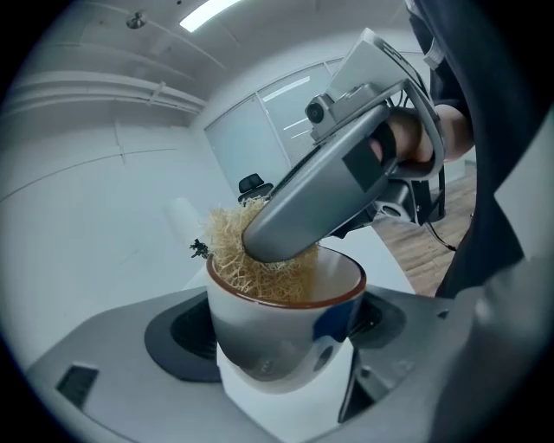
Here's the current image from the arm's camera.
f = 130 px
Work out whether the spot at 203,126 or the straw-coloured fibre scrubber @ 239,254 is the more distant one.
The spot at 203,126
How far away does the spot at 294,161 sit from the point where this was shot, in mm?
Roughly 1900mm
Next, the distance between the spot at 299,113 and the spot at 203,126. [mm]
Roughly 1714mm
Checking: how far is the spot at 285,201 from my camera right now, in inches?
Roughly 2.5in
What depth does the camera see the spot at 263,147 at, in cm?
Roughly 191.9cm
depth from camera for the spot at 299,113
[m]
Roughly 1.589m
